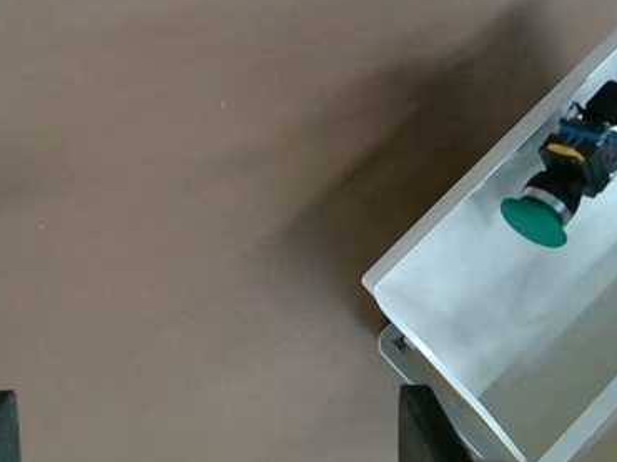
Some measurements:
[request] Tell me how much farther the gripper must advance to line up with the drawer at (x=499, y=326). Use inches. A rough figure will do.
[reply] Roughly 11 in ahead of the tips.
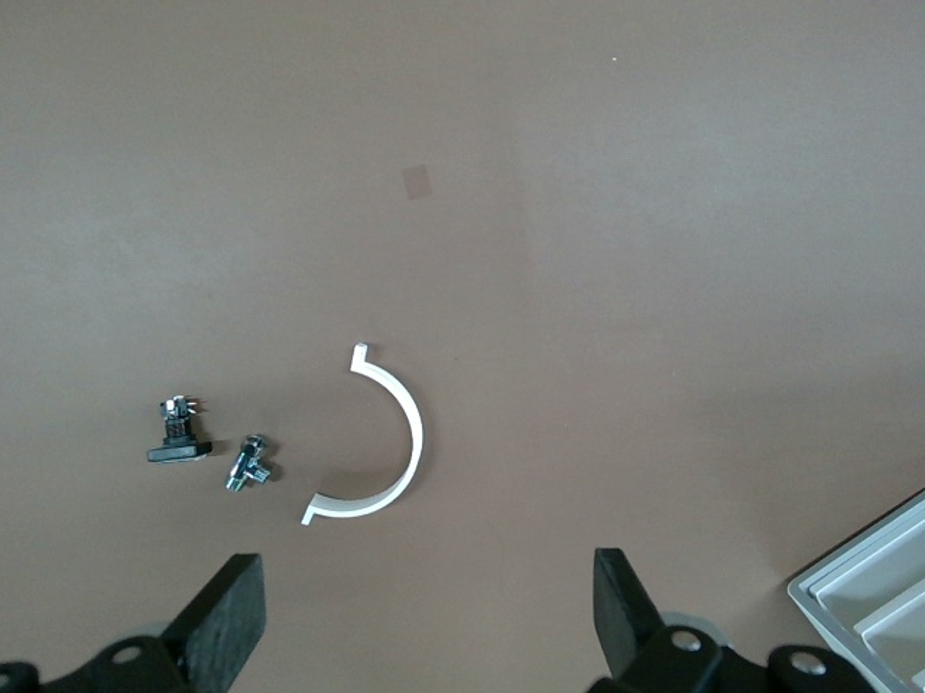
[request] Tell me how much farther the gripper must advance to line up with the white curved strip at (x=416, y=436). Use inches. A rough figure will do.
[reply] Roughly 15 in ahead of the tips.
